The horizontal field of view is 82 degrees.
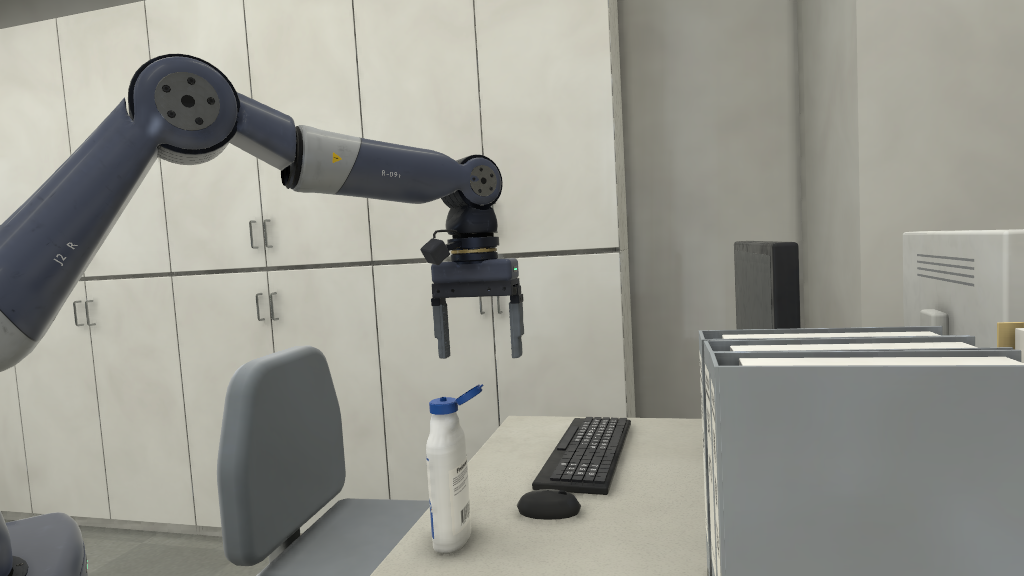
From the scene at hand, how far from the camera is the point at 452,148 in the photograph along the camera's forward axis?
2.06 meters

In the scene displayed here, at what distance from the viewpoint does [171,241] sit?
2.38 m

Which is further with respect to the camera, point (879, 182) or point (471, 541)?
point (879, 182)

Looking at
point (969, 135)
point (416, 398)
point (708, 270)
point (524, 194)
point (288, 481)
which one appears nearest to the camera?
point (288, 481)

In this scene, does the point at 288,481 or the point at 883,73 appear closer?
the point at 288,481

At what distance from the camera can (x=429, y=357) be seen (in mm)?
2146

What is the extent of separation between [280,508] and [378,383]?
910 mm

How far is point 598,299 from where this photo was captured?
1976mm

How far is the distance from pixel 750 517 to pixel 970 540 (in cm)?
15.8

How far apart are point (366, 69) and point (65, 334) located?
5.850ft

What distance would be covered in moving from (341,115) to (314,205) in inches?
13.63

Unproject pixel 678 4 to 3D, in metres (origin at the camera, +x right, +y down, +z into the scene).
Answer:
(0.643, -1.094, 2.277)

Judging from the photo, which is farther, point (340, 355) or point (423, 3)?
point (340, 355)

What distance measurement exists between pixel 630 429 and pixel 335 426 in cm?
77.6

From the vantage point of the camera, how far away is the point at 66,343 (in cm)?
256.5

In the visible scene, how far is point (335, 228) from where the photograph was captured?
2197 millimetres

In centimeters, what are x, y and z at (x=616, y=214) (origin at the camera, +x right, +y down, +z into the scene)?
(34.3, -24.2, 193.9)

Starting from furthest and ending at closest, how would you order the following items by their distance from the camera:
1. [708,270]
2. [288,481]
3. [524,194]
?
[708,270], [524,194], [288,481]

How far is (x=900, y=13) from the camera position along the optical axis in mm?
1515

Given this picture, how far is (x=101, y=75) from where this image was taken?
240.2cm

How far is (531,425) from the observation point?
1371 mm

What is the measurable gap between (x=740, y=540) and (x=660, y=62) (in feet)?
7.06

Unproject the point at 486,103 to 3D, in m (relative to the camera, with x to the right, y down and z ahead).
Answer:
(-0.087, -0.630, 2.016)
